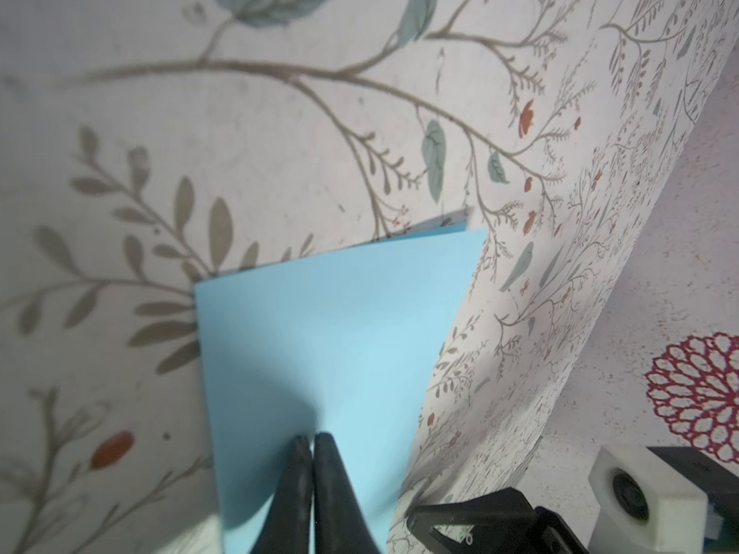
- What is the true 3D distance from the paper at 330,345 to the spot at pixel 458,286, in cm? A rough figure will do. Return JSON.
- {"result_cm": 7}
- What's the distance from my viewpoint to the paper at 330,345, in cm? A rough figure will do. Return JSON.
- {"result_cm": 9}
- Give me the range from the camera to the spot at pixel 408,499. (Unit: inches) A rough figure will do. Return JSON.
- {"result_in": 8}
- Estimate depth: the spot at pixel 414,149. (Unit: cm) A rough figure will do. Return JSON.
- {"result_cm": 8}
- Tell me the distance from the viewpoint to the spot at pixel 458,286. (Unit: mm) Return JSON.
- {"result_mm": 134}
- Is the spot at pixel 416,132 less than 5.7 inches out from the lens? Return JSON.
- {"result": true}
